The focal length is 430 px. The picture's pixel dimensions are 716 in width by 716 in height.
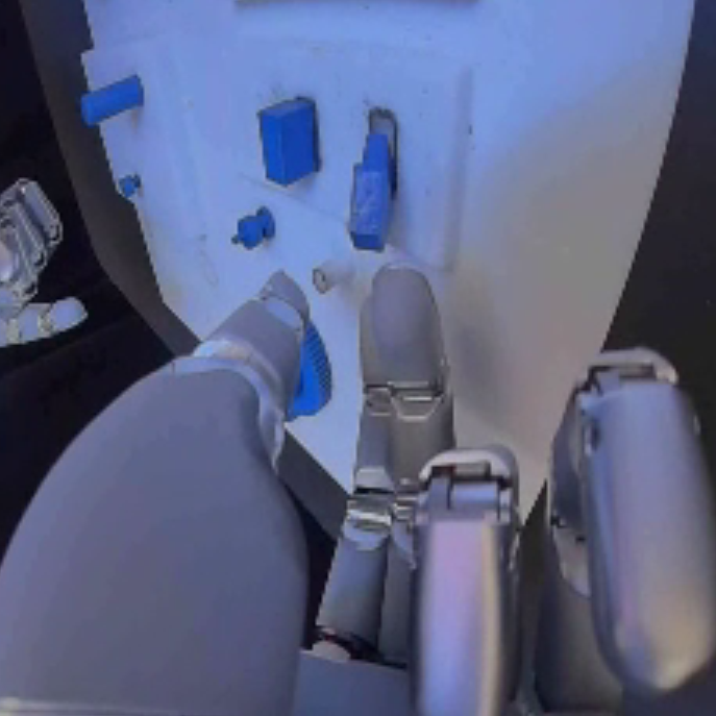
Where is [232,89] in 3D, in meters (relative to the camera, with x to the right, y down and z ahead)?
(-0.055, -0.101, 0.175)

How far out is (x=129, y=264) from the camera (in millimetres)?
479

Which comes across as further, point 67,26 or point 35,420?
point 35,420

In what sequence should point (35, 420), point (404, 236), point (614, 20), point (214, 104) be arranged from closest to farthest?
point (614, 20)
point (404, 236)
point (214, 104)
point (35, 420)

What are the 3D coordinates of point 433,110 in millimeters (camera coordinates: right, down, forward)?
(23, -57, 115)

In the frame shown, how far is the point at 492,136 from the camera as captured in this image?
0.369 ft

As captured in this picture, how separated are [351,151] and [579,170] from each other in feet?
0.245

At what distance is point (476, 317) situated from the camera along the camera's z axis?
14.4cm

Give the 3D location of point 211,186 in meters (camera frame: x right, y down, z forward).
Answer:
(-0.085, -0.083, 0.232)

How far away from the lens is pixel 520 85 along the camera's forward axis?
0.330 feet

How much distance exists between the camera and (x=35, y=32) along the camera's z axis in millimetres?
390

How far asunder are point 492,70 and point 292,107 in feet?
0.226

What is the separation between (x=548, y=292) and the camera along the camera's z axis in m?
0.122

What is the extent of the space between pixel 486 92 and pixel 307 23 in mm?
70

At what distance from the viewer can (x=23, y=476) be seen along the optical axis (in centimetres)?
66.4

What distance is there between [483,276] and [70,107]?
0.514 m

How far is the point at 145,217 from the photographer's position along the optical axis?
1.008 ft

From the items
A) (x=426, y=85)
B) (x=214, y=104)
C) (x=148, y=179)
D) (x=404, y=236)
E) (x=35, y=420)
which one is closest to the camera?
(x=426, y=85)

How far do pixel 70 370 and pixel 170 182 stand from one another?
0.815 meters

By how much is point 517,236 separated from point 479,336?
0.113ft

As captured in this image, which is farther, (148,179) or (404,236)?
(148,179)

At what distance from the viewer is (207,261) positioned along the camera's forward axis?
280mm

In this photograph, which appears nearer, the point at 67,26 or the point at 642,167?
the point at 642,167
